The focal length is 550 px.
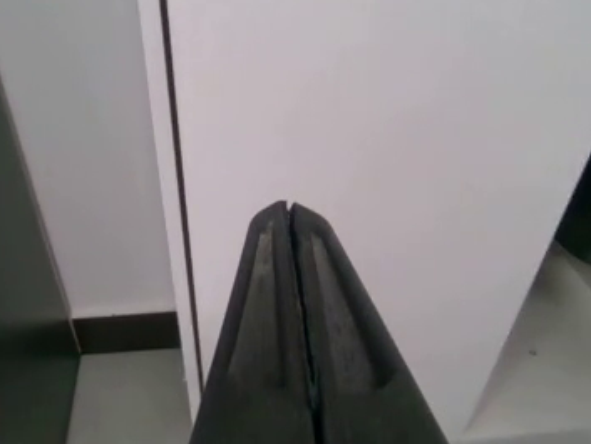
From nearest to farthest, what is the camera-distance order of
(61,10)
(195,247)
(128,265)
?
(195,247), (61,10), (128,265)

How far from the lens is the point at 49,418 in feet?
1.676

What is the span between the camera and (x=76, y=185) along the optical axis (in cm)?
52.2

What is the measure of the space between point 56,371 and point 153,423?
121mm

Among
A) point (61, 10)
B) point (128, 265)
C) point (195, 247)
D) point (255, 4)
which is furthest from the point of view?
point (128, 265)

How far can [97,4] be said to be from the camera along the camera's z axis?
16.89 inches

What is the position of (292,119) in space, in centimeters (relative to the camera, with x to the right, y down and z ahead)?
(-0.2, -4.7, 25.4)

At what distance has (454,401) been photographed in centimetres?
42.3

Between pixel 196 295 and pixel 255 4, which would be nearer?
pixel 255 4

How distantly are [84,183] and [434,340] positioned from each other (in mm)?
355

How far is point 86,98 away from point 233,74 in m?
0.288

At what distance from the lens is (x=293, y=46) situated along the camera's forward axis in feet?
0.767

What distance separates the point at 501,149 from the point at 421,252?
0.071 m

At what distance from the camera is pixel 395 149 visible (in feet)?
0.899

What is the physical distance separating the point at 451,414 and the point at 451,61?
0.293 metres

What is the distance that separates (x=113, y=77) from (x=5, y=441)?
313 millimetres

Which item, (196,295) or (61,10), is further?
(61,10)

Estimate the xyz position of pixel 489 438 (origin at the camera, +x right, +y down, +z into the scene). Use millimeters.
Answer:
(164, 183, 468)

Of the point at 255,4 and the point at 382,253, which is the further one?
the point at 382,253

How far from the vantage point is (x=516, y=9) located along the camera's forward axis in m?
0.242

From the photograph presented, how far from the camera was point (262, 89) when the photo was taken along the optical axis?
242 millimetres

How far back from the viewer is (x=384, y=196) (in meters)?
0.291

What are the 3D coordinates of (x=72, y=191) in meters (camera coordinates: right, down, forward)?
(-0.220, -0.030, 0.525)
